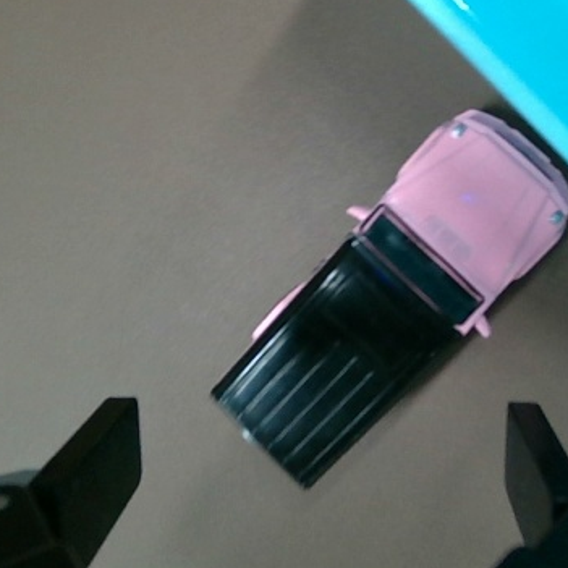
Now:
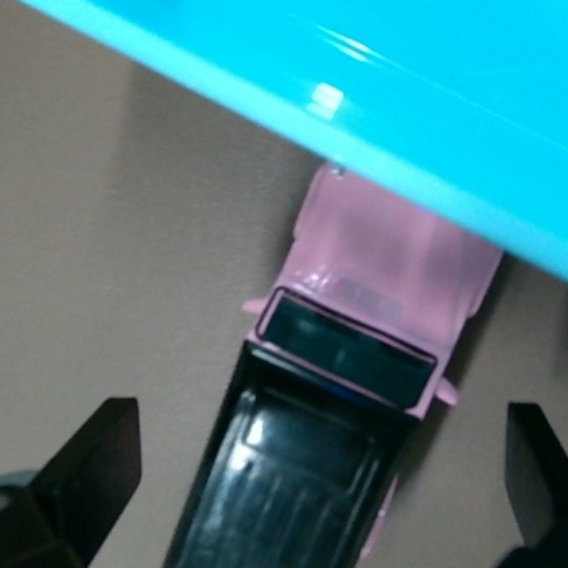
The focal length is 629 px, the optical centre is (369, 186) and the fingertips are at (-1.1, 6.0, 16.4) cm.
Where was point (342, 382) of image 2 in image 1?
[414, 289]
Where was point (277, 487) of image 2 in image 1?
[336, 349]
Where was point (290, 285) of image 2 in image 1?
[390, 206]
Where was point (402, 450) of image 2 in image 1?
[436, 357]
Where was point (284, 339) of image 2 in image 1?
[377, 243]
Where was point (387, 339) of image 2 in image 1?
[451, 271]
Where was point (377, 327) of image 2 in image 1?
[447, 260]
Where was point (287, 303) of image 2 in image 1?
[383, 218]
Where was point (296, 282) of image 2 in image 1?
[395, 205]
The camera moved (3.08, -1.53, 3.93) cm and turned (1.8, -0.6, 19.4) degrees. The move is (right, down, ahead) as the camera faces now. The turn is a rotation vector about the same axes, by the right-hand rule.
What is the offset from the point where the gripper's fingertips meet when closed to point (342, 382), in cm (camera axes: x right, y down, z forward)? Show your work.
Same point in image 1: (414, 289)
Lens distortion: small
Without the rotation = (414, 289) rotated by (-1.8, 0.6, -19.4) degrees = (456, 287)
Shift in x = 456 - 342 = 114 px
Pixels from centre = 456 - 369 = 87 px
Depth = (focal length * move right - pixels from centre * move ahead) / shift = (629 * 3.08 - 87 * 3.93) / 114 = (1937.32 - 341.91) / 114 = 1595.41 / 114 = 14.0 cm
Right of the camera = (x - centre x) * depth / focal length = (342 - 369) * 14.0 / 629 = -0.6 cm
Down from the camera = (y - centre y) * depth / focal length = (382 - 186) * 14.0 / 629 = 4.4 cm
Offset = (right, down, depth) - fingertips = (-0.6, 4.4, 14.0) - (-1.1, 6.0, 16.4) = (0.5, -1.6, -2.4) cm
If I closed now, would that point be between the fingertips? no
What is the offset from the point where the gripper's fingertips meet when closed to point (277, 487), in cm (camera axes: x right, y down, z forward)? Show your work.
Same point in image 1: (336, 349)
Lens distortion: small
Without the rotation = (336, 349) rotated by (-1.8, 0.6, -19.4) degrees = (402, 371)
Shift in x = 402 - 277 = 125 px
Pixels from centre = 402 - 369 = 33 px
Depth = (focal length * move right - pixels from centre * move ahead) / shift = (629 * 3.08 - 33 * 3.93) / 125 = (1937.32 - 129.69) / 125 = 1807.63 / 125 = 14.5 cm
Right of the camera = (x - centre x) * depth / focal length = (277 - 369) * 14.5 / 629 = -2.1 cm
Down from the camera = (y - centre y) * depth / focal length = (487 - 186) * 14.5 / 629 = 6.9 cm
Offset = (right, down, depth) - fingertips = (-2.1, 6.9, 14.5) - (-1.1, 6.0, 16.4) = (-1.0, 0.9, -1.9) cm
If I closed now, would that point be between the fingertips? yes
